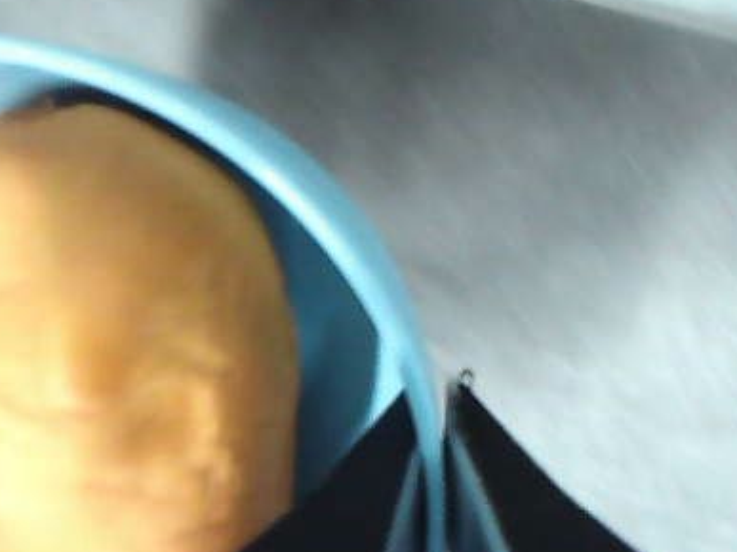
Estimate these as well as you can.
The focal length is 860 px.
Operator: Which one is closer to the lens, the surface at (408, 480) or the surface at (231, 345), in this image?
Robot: The surface at (408, 480), by the look of it.
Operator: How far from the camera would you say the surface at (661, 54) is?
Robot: I'd estimate 168 mm.
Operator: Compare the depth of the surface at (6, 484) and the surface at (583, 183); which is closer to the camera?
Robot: The surface at (6, 484) is closer to the camera.
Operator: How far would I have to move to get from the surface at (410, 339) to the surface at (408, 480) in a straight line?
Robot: That's roughly 17 mm.
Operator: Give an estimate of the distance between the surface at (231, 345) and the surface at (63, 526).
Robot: Around 30 mm.
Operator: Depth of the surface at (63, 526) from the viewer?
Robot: It's about 113 mm away.
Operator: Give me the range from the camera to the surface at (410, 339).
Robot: Its depth is about 107 mm.
